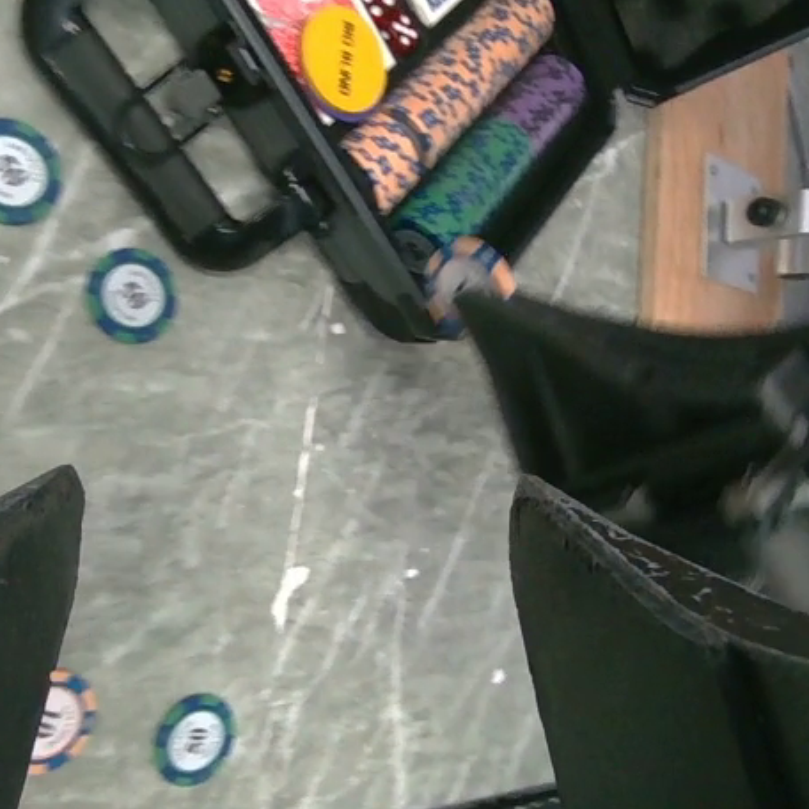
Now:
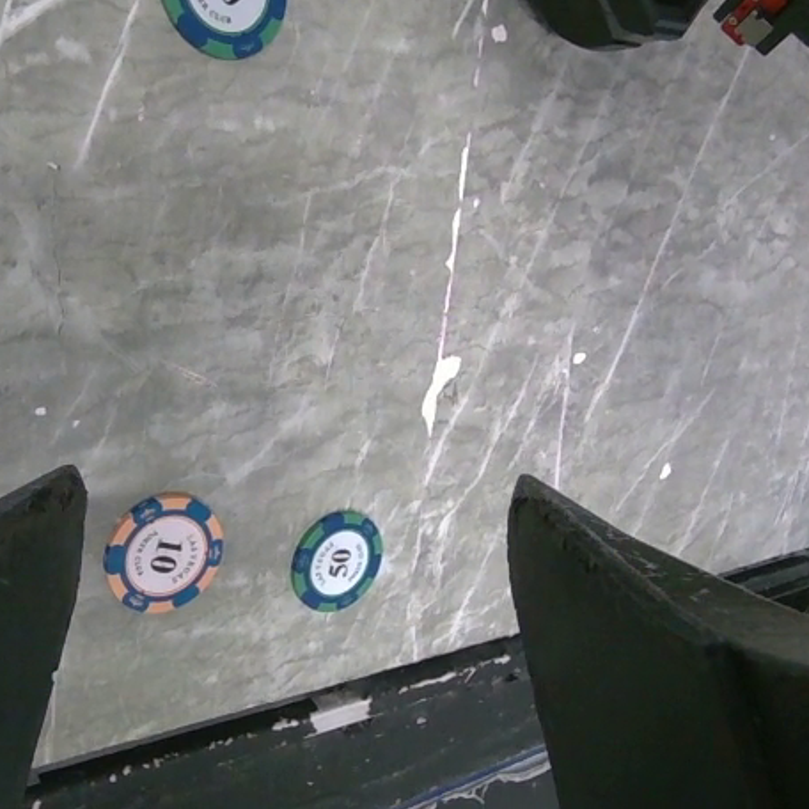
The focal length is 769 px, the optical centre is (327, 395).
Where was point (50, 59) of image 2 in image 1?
[3, 341]
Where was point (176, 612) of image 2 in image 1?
[48, 776]
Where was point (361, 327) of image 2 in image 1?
[222, 540]
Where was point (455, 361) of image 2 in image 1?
[302, 570]
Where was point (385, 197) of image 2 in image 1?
[246, 442]
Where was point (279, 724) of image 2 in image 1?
out of view
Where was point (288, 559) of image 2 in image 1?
[151, 734]
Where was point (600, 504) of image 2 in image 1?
[440, 703]
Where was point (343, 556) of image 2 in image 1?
[199, 734]
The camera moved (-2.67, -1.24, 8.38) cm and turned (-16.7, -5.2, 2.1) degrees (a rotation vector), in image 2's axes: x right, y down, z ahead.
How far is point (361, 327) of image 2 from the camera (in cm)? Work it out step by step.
Match in image 1: (222, 540)
Lens distortion: small
Without the rotation = (222, 540) rotated by (16.7, 5.2, -2.1) degrees = (295, 316)
Parallax in x = 295 - 361 = -66 px
Pixels from centre = 295 - 327 = -32 px
Depth = (focal length * move right - pixels from centre * move ahead) / parallax = (769 * (-2.67) - (-32) * 8.38) / (-66) = (-2053.23 - (-268.16)) / (-66) = -1785.07 / (-66) = 27.0 cm
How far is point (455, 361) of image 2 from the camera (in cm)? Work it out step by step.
Match in image 1: (302, 570)
Lens distortion: small
Without the rotation = (302, 570) rotated by (16.7, 5.2, -2.1) degrees = (374, 342)
Parallax in x = 374 - 455 = -81 px
Pixels from centre = 374 - 327 = 47 px
Depth = (focal length * move right - pixels from centre * move ahead) / parallax = (769 * (-2.67) - 47 * 8.38) / (-81) = (-2053.23 - 393.86) / (-81) = -2447.09 / (-81) = 30.2 cm
